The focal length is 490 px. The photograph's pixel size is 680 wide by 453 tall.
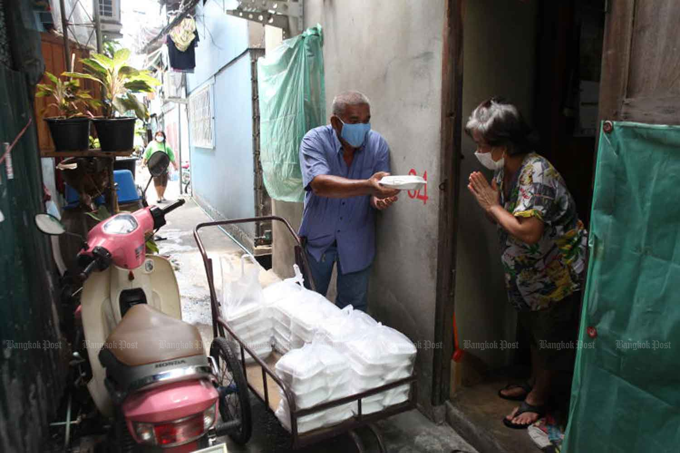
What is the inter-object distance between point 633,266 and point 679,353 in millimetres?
323

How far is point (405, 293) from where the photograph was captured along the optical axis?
346cm

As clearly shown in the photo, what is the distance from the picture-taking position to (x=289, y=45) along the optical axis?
4.77 meters

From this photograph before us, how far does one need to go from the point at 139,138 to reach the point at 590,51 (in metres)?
22.3

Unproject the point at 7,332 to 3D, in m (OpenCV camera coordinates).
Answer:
(-1.59, 0.51, 2.35)

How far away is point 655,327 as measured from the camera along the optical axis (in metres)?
1.71

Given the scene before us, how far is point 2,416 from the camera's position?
2180 millimetres

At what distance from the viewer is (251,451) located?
3.02m

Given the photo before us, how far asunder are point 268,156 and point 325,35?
1624 mm

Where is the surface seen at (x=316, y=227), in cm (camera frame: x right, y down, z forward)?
(-17, 1, 358)

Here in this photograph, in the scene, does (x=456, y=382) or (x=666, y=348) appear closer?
(x=666, y=348)

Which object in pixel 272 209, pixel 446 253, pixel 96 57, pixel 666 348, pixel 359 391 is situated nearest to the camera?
pixel 666 348

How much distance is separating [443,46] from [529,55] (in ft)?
2.74

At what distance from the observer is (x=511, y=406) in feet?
10.4

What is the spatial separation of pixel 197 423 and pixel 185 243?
24.7 ft

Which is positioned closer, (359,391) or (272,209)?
(359,391)

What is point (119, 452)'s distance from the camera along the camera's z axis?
7.34 feet

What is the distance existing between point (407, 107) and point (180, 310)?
204 cm

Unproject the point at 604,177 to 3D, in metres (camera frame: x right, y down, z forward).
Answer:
(1.01, -0.19, 1.88)

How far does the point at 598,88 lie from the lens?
3498mm

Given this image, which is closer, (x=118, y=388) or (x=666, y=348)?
(x=666, y=348)

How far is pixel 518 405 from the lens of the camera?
3160 mm

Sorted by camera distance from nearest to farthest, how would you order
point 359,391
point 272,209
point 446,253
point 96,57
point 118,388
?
point 118,388
point 359,391
point 446,253
point 96,57
point 272,209
